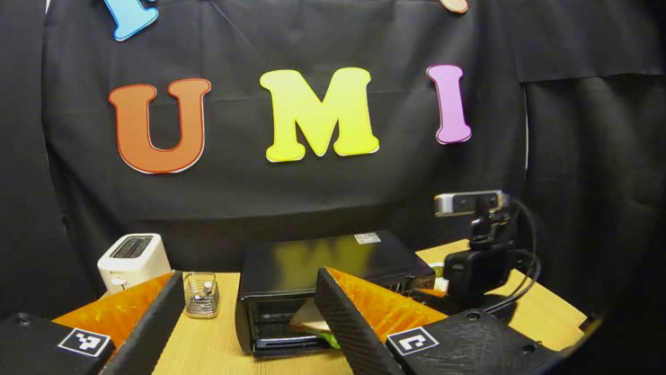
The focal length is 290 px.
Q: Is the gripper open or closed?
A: The gripper is open.
Q: distance between the spot at column 404, row 234 and the white toaster located at column 133, row 260?
A: approximately 29 inches
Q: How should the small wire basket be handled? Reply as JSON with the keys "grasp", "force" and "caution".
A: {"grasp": "hold it by two opposite sides near the rim", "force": "gentle", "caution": "keep it level so that anything inside doesn't fall out, and avoid bending the wires"}
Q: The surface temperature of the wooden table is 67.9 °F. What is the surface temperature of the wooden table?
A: 67.9 °F
Q: How far is the white toaster located at column 133, row 260 from me, looking through this camera?
A: approximately 17 inches
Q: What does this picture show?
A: A gripper's two orange-and-black fingers reach over a wooden table holding a black oven-like appliance, a white appliance, a small wire basket and a camera on a black mount, with colourful letters on a black cloth behind.
